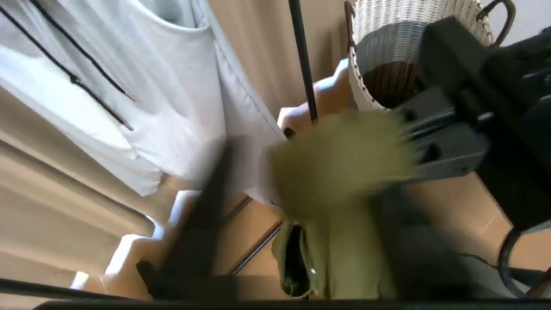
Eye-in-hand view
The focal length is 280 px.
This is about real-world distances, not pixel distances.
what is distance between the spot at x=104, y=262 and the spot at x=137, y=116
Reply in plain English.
Somewhere around 83.5 centimeters.
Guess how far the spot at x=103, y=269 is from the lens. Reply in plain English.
103.4 centimeters, roughly.
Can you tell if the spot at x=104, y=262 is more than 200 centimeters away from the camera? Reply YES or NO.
NO.
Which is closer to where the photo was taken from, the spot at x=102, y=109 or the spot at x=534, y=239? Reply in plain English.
Closer: the spot at x=102, y=109
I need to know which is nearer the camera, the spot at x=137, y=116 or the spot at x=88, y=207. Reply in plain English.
Closer: the spot at x=137, y=116
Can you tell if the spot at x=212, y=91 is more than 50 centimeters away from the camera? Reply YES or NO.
NO.
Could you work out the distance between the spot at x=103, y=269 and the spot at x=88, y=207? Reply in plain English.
Straight line: 32.8 centimeters.
